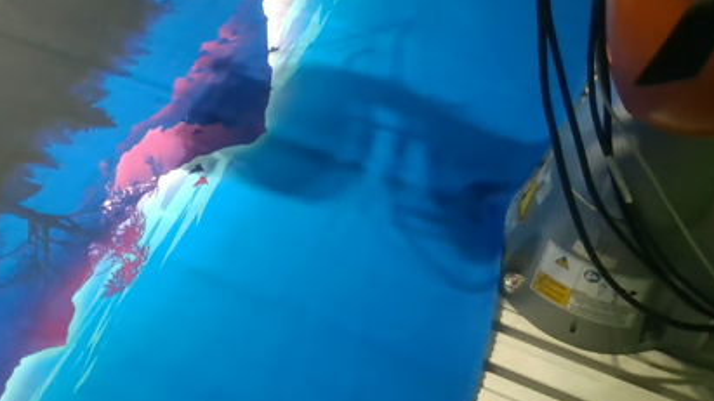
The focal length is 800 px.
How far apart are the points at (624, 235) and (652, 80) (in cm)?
20.8
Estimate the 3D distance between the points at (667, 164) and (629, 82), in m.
0.070
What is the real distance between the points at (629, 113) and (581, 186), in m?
0.162
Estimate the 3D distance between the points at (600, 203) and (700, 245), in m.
0.088
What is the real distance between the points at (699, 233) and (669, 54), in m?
0.235
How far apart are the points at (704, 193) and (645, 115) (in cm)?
17.5
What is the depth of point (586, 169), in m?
0.678
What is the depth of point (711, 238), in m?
0.660
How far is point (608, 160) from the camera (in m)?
0.668
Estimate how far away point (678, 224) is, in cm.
64.8
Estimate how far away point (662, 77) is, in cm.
49.9
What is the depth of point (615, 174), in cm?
66.3
